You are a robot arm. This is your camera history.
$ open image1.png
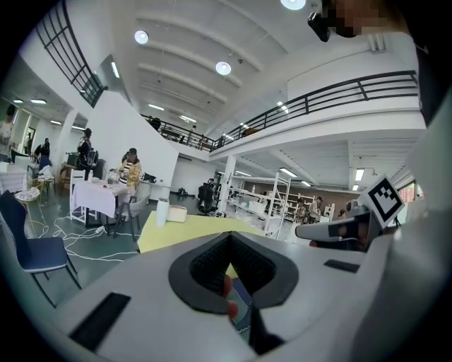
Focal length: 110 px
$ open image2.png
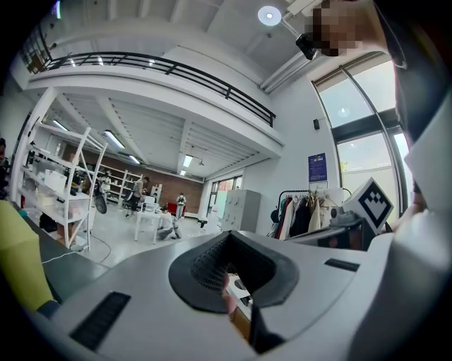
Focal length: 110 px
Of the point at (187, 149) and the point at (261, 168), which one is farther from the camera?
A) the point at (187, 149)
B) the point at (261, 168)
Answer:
A
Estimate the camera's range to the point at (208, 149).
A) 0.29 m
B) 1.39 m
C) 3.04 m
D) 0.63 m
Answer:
C
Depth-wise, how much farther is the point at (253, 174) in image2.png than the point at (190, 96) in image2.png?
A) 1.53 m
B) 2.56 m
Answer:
A
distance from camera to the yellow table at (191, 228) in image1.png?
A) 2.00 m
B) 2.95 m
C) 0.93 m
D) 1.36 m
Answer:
C
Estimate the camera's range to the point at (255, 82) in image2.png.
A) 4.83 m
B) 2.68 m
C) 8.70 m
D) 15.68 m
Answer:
B
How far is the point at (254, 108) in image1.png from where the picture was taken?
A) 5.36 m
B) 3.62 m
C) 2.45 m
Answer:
A
